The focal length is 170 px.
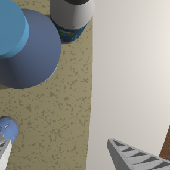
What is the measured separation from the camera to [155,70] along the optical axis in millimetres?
305

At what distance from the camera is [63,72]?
0.273m

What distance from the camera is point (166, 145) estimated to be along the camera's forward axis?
1314 mm

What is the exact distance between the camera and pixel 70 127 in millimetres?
279

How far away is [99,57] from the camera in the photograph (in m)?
0.283

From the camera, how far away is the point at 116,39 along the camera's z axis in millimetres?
287

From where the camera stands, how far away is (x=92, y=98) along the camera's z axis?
28.4cm
